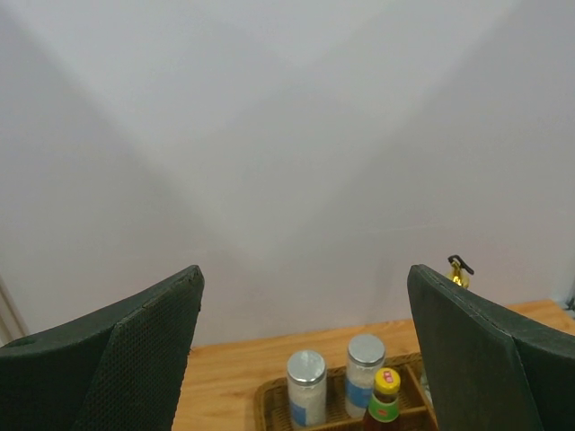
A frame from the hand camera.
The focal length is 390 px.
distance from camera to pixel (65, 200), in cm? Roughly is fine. 66 centimeters
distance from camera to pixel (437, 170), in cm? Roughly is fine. 70 centimeters
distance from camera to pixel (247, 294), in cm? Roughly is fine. 78 centimeters
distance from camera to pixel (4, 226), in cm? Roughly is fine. 67 centimeters
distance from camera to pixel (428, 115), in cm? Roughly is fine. 65 centimeters
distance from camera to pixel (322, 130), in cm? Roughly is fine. 65 centimeters
